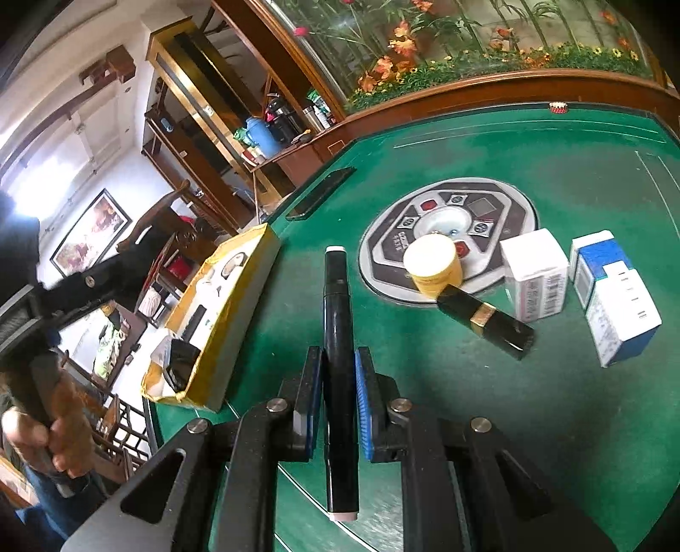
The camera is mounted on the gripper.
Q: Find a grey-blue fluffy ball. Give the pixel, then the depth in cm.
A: I can't find the grey-blue fluffy ball in this picture.
Q: Farther one, the spot at (381, 354) or the round control panel at pixel (451, 221)?
A: Of the two, the spot at (381, 354) and the round control panel at pixel (451, 221), the farther is the round control panel at pixel (451, 221).
Q: Locate a white carton with one point.
A: (536, 272)
